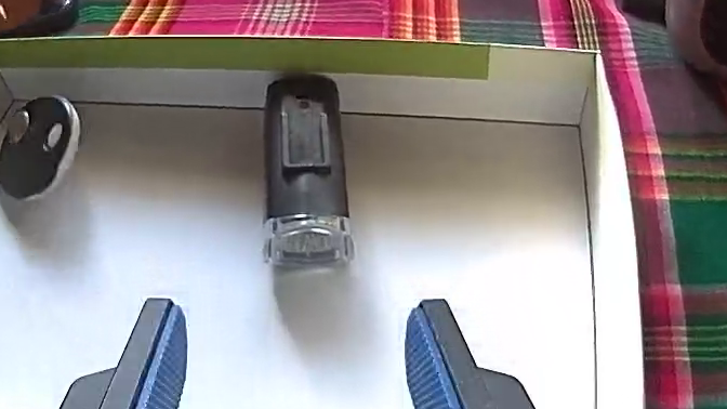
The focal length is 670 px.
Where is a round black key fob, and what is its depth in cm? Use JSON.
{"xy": [35, 147], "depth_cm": 23.0}
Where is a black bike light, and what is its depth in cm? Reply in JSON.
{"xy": [307, 170], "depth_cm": 20.3}
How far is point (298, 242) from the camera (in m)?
0.196
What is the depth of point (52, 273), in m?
0.217
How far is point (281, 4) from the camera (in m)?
0.304
